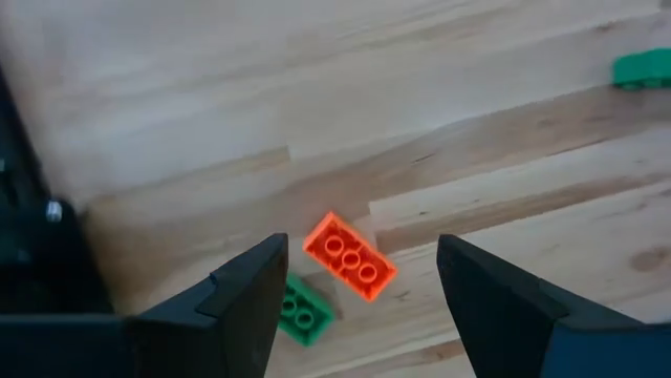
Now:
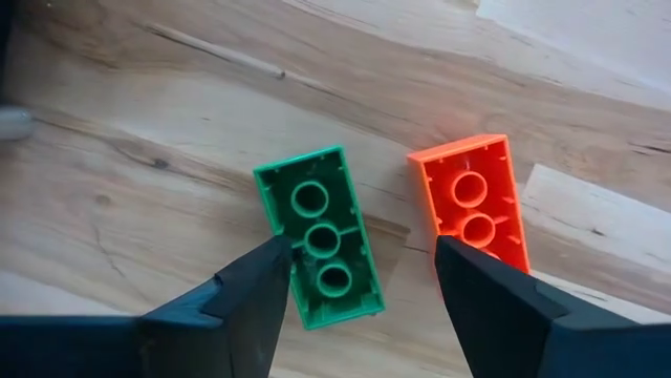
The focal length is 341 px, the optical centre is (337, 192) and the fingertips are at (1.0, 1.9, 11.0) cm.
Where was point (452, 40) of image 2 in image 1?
[290, 177]
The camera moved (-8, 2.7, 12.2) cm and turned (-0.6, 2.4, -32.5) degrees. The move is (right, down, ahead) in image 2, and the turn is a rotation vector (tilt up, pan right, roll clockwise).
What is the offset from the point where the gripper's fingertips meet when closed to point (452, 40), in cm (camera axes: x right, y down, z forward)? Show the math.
Match in image 1: (290, 177)
Lens distortion: small
Corrected for the turn = (290, 177) rotated by (0.6, -2.4, 32.5) degrees = (293, 146)
Disparity in x = 293 - 452 = -159 px
Pixels from centre = 293 - 337 = -44 px
Depth = (focal length · move right - pixels from centre · move ahead) / disparity = (341 · (-8) - (-44) · 12.2) / (-159) = (-2728 - (-536.8)) / (-159) = -2191.2 / (-159) = 13.8 cm
Right of the camera = (x - centre x) · depth / focal length = (452 - 337) · 13.8 / 341 = 4.7 cm
Down from the camera = (y - centre y) · depth / focal length = (40 - 192) · 13.8 / 341 = -6.2 cm
Offset = (right, down, depth) - fingertips = (4.7, -6.2, 13.8) - (1.0, 1.9, 11.0) = (3.7, -8.1, 2.8) cm
Would closing now pinch that exact spot? no
